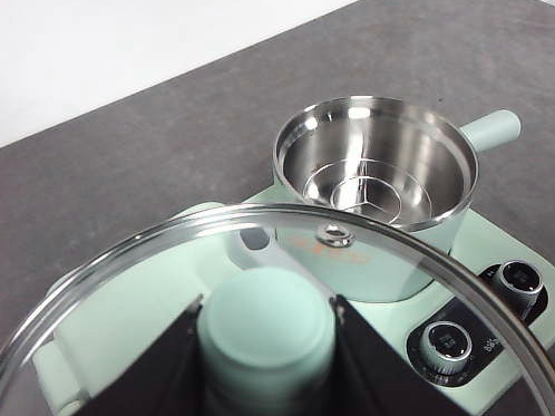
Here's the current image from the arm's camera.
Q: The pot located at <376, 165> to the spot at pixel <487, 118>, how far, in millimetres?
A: 110
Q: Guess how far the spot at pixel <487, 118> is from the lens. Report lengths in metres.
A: 0.465
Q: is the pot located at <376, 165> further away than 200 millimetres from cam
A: Yes
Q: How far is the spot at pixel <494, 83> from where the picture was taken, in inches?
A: 28.1
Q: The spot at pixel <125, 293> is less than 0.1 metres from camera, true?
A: No
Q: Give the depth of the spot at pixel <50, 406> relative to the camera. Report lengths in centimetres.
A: 32.4
